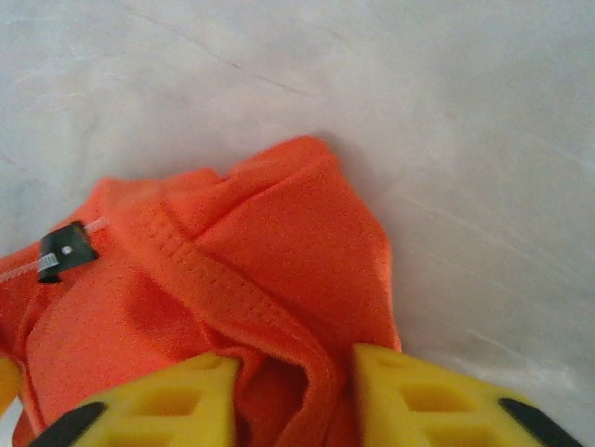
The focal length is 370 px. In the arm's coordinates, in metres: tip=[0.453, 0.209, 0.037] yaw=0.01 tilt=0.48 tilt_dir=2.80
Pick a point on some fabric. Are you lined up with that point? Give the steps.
Fabric: pixel (258, 264)
Going straight down, the gripper lands at: (299, 362)
Gap right in the picture ≈ -0.008 m
Gap up in the picture ≈ 0.027 m
Picture right, in the arm's axes = (cos(yaw), sin(yaw)) = (cos(0.01), sin(0.01)) = (1.000, 0.010)
Picture up, in the arm's axes = (-sin(yaw), cos(yaw)) = (-0.010, 1.000)
Move = gap right × picture right + gap up × picture up = -0.008 × (1.000, 0.010) + 0.027 × (-0.010, 1.000) = (-0.008, 0.027) m
Target = tip + move = (0.453, 0.209) + (-0.008, 0.027) = (0.445, 0.236) m
Distance to move = √((-0.008)² + 0.027²) = 0.028 m
Lined up (within 0.02 m)? 0.028 ≥ 0.02, so no
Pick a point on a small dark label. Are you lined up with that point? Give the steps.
Small dark label: pixel (67, 249)
Going straight down, the gripper lands at: (299, 362)
Gap right in the picture ≈ -0.091 m
Gap up in the picture ≈ 0.017 m
Picture right, in the arm's axes = (cos(yaw), sin(yaw)) = (cos(0.01), sin(0.01)) = (1.000, 0.010)
Picture up, in the arm's axes = (-sin(yaw), cos(yaw)) = (-0.010, 1.000)
Move = gap right × picture right + gap up × picture up = -0.091 × (1.000, 0.010) + 0.017 × (-0.010, 1.000) = (-0.091, 0.016) m
Target = tip + move = (0.453, 0.209) + (-0.091, 0.016) = (0.362, 0.225) m
Distance to move = √((-0.091)² + 0.016²) = 0.092 m
Lined up (within 0.02 m)? 0.092 ≥ 0.02, so no
